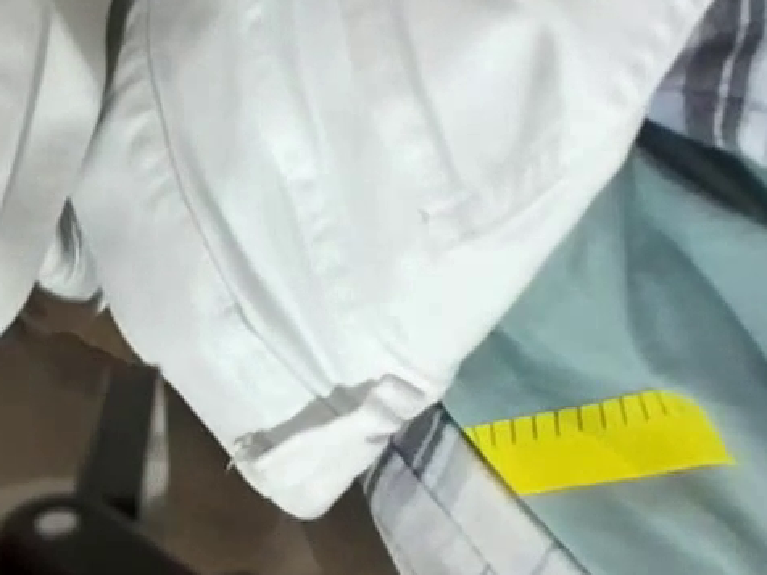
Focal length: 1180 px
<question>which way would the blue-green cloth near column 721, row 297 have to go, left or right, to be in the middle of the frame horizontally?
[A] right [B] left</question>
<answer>B</answer>
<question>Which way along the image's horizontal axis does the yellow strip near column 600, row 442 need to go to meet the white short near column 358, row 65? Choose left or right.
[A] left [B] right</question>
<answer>A</answer>
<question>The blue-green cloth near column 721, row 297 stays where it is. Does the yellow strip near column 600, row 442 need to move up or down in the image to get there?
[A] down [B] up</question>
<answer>B</answer>
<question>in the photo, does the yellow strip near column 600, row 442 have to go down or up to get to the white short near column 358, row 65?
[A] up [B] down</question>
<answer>A</answer>
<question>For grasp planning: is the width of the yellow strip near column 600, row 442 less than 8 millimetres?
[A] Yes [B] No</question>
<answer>B</answer>
